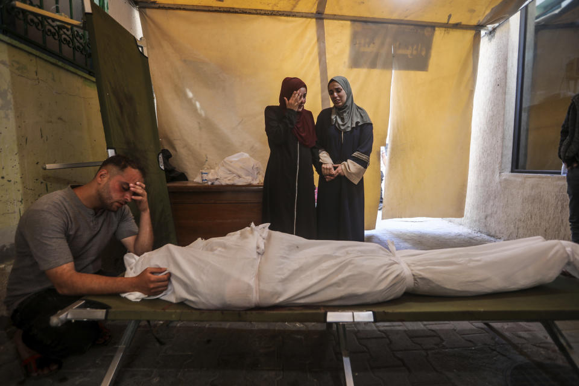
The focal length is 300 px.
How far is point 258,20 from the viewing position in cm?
388

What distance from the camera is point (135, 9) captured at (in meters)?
3.72

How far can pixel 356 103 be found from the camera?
4195 millimetres

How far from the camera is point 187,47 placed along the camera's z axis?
12.6 feet

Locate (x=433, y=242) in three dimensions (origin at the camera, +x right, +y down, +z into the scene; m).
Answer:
(1.95, 0.67, 4.02)

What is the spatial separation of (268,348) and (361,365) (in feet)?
1.73

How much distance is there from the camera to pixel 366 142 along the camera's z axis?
8.65 feet

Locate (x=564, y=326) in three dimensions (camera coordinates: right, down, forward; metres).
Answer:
(1.84, 0.89, 1.98)

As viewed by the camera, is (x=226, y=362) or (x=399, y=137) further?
(x=399, y=137)

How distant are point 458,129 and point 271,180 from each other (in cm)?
320

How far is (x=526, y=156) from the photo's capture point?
3807 millimetres

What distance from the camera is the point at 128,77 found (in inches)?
106

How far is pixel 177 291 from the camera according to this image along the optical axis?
52.5 inches

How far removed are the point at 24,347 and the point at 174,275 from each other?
90 centimetres

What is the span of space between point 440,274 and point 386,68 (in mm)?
3524

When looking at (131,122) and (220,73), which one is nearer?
(131,122)

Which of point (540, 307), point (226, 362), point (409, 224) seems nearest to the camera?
point (540, 307)

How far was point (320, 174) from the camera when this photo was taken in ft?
8.96

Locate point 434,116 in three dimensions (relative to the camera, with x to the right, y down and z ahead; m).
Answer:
(2.09, -1.10, 4.29)

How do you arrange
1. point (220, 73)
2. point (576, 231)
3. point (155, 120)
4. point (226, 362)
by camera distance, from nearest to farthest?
point (226, 362)
point (576, 231)
point (155, 120)
point (220, 73)

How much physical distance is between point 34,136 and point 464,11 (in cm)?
488

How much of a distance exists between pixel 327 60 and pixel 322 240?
320 cm
